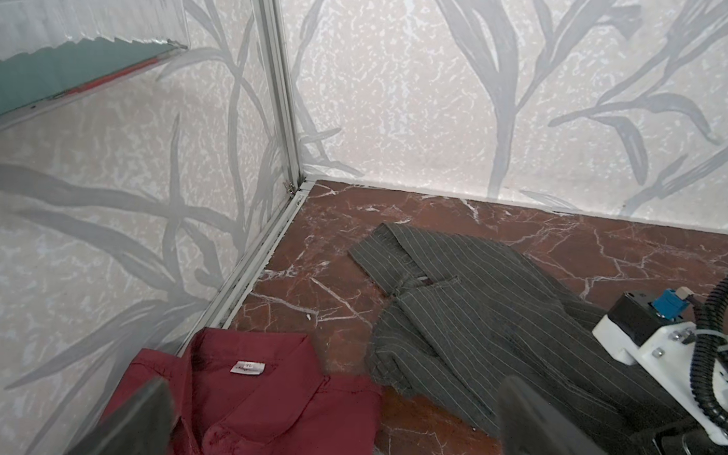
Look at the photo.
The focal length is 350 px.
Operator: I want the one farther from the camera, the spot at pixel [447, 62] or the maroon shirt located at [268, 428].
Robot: Looks like the spot at pixel [447, 62].
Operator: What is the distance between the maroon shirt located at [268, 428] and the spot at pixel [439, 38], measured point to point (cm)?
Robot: Looks like 52.3 cm.
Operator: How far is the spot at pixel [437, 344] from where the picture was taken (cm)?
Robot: Roughly 41.1 cm.
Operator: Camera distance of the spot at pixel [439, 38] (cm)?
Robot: Roughly 52.2 cm.
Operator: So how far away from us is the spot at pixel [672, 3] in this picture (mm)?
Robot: 444 mm or so.
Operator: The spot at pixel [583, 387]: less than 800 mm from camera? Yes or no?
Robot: Yes
